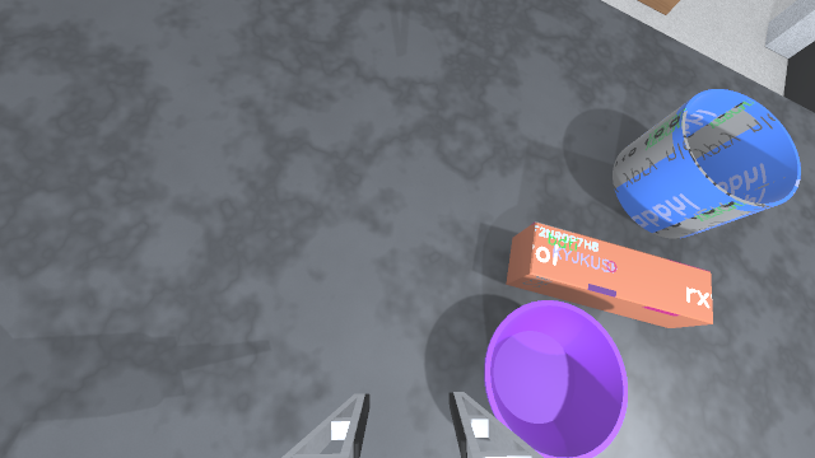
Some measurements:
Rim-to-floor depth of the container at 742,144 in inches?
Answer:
2.4 inches
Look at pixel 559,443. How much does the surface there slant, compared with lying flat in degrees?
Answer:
65°
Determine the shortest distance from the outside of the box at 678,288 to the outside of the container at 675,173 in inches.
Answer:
1.3 inches
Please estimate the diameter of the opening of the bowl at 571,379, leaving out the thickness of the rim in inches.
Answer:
3.0 inches
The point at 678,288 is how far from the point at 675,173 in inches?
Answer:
2.8 inches
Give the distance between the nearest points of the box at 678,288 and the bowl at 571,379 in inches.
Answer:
0.4 inches
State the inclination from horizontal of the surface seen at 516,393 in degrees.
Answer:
0°
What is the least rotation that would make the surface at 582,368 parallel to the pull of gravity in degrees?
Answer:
31°
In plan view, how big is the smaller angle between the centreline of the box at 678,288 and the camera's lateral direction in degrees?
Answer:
13°
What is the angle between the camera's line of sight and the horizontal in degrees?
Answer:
69°
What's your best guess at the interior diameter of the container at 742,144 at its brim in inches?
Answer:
3.1 inches
